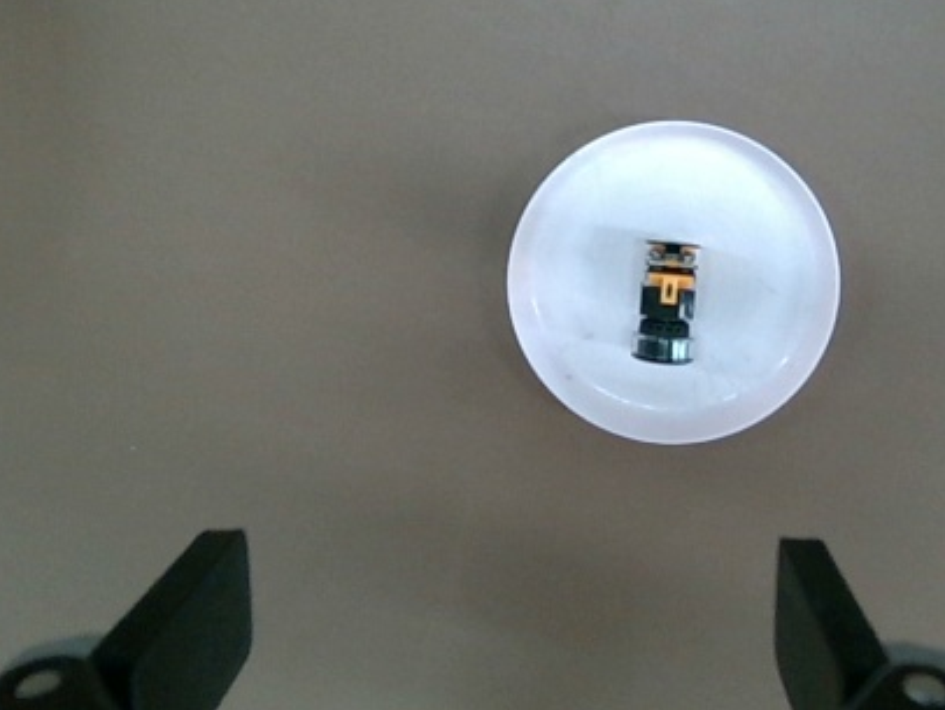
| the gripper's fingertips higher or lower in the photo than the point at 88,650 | Higher |
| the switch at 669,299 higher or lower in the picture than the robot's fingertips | Higher |
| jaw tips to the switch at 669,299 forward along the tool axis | 32.8 cm |
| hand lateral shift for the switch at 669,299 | Right: 6.2 cm |
